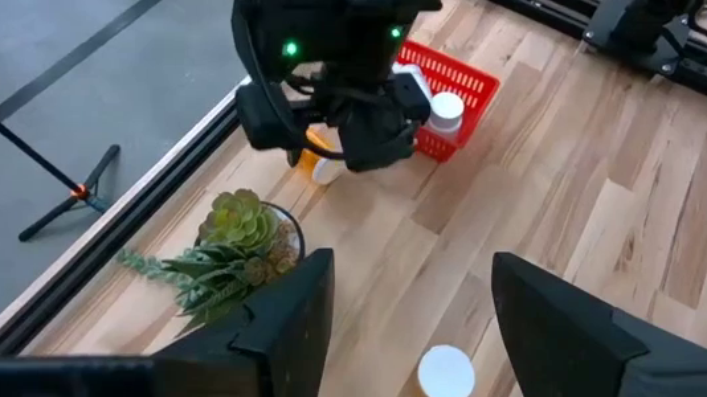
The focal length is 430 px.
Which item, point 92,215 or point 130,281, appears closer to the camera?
point 130,281

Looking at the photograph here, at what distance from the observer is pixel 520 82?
56.0 centimetres

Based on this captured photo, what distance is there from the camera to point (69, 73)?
5.558ft

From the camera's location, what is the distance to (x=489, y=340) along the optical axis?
410 mm

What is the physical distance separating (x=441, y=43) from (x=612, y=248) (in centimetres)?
34.6

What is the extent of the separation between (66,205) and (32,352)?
3.704ft

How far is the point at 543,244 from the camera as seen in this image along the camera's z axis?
17.91 inches

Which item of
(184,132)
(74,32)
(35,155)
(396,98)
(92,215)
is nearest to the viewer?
(396,98)

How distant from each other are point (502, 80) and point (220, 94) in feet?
4.267

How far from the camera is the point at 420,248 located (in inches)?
17.92

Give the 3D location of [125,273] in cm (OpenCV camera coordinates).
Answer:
(-23.0, 7.6, 44.6)

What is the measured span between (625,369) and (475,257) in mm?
405

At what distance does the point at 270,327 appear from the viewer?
67 millimetres

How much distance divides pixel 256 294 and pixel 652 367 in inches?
2.50

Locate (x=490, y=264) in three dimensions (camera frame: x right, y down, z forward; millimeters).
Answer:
(145, 69, 446)

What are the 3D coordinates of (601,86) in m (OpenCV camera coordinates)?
(0.335, -0.151, 0.555)

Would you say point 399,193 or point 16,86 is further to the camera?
point 16,86

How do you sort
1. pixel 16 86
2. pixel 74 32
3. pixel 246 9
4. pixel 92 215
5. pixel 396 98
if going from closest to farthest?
pixel 246 9 < pixel 396 98 < pixel 92 215 < pixel 16 86 < pixel 74 32

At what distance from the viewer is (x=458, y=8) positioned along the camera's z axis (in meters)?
0.624

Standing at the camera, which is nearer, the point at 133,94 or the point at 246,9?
the point at 246,9

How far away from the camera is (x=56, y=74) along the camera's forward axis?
1.695 m

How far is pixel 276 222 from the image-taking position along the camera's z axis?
0.398 meters

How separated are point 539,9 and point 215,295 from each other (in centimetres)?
57.7
